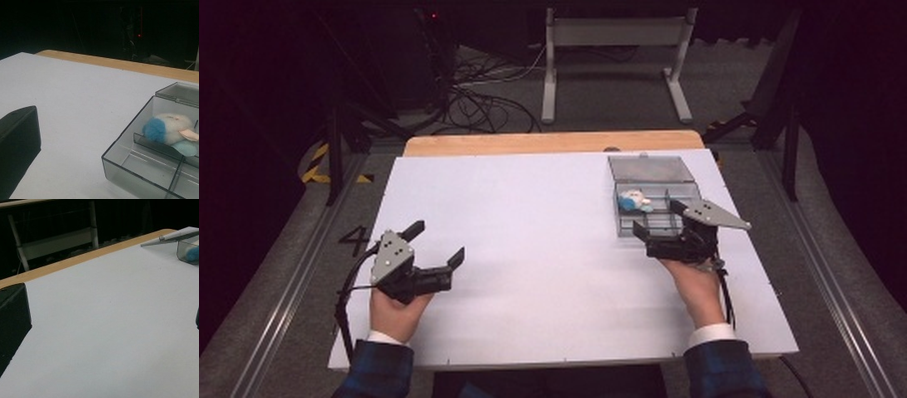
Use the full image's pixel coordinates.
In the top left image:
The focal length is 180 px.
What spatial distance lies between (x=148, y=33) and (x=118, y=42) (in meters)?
0.56

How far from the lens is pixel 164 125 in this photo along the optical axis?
191 millimetres

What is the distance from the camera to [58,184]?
0.644 feet

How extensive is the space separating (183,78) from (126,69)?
137mm

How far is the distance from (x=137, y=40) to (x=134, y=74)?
1.76m

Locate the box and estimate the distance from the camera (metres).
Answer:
(127, 128), 0.194 metres

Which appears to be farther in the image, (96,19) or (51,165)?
(96,19)

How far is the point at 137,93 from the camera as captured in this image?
1.087 ft

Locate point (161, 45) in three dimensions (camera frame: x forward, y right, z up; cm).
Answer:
(196.6, 68.7, 60.2)

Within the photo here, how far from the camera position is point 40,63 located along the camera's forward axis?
0.53m

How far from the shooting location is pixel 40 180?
8.02 inches

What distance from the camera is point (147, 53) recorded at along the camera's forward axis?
84.64 inches

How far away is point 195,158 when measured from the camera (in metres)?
0.18

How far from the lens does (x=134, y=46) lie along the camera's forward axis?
1939mm

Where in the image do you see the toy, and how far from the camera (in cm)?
(170, 131), 18.6 cm

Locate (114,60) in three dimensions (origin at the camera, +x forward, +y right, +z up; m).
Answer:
(0.517, 0.042, 0.111)

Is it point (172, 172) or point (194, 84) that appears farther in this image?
point (194, 84)

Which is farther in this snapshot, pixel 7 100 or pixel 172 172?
pixel 7 100

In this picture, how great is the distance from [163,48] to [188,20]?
372mm
